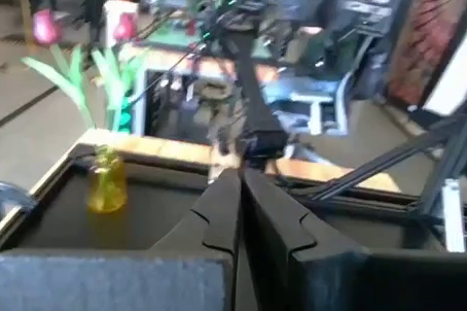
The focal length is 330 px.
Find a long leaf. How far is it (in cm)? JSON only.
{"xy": [46, 70], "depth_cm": 49.9}
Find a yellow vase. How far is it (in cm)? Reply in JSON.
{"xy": [108, 194], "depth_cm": 57.4}
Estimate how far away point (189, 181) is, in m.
0.681
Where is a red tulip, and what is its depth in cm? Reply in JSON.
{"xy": [126, 28], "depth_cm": 53.8}
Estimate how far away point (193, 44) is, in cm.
185.6
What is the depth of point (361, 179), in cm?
64.2
